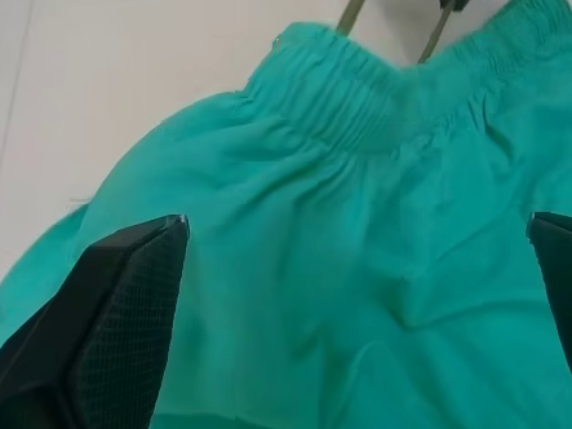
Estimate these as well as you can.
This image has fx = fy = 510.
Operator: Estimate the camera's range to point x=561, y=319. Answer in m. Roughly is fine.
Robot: 0.09 m
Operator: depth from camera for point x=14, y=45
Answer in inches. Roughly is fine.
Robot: 16 in
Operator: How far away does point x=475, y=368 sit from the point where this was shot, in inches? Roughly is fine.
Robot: 7 in
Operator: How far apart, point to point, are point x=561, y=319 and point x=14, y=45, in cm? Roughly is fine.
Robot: 44 cm
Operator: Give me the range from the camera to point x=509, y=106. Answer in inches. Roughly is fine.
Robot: 9 in
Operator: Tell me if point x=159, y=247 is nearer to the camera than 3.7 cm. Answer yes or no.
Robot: no
